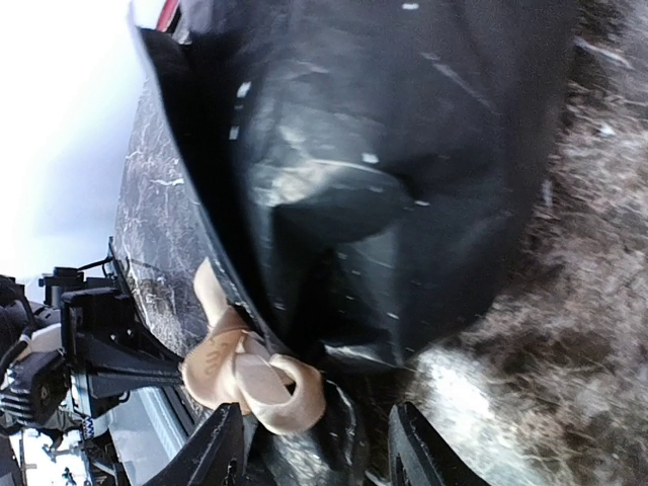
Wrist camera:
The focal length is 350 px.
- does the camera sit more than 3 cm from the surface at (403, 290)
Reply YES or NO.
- YES.
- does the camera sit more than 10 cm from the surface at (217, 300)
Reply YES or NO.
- YES.
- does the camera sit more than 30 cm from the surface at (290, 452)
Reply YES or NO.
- NO.
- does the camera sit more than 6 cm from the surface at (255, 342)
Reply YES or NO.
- YES.
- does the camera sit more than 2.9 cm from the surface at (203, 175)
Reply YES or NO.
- YES.
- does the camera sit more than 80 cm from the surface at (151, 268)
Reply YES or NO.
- NO.
